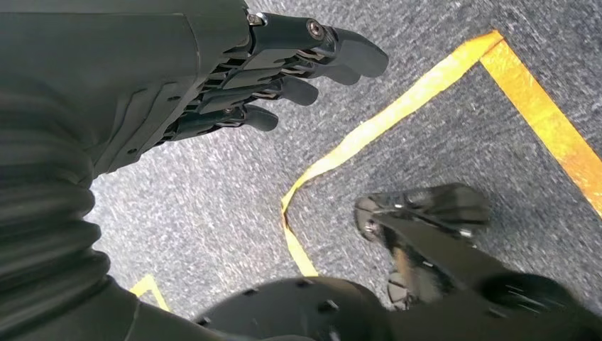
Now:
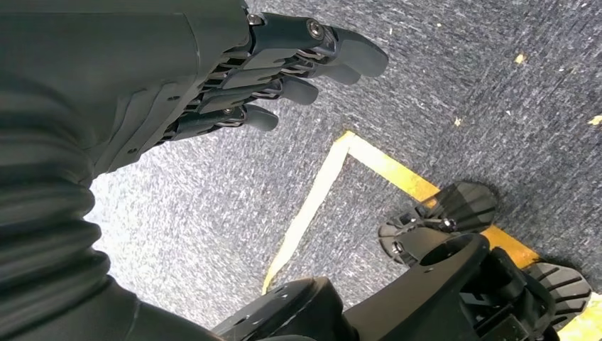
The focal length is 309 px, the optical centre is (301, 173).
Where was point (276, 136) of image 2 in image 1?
hidden
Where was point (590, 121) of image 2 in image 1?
out of view
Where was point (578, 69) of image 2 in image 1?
out of view
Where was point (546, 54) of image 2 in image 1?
out of view
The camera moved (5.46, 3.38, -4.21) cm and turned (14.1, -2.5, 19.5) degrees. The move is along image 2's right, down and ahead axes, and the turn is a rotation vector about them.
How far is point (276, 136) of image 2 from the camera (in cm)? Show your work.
Match in image 1: hidden, so can't triangulate
Estimated depth: about 70.2 cm
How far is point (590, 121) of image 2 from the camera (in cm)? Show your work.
Match in image 1: out of view, so can't triangulate
Estimated depth: about 42.5 cm
